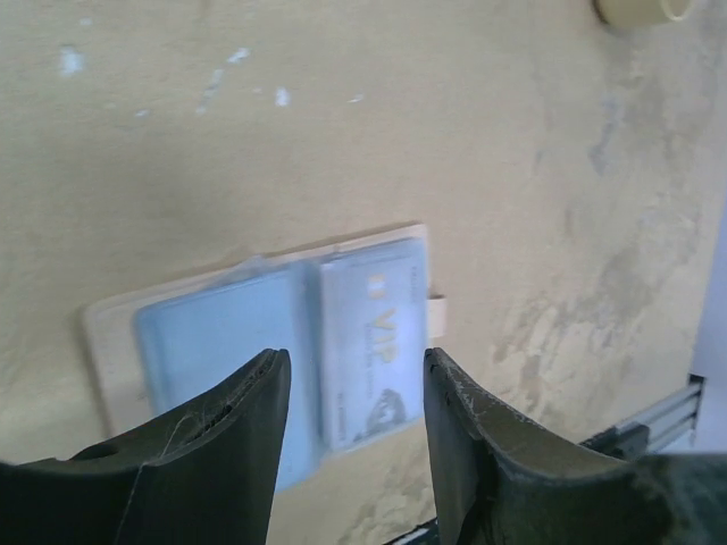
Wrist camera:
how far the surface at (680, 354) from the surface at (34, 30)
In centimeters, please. Best guess: 67.4 centimeters.
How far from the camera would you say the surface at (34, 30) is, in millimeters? I'd say 140 millimeters.
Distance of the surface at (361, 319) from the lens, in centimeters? Close to 22.0 centimeters.
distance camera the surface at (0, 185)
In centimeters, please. 14.1 centimeters.
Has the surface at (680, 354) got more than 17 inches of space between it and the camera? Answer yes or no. yes
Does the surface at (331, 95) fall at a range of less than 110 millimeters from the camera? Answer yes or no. no
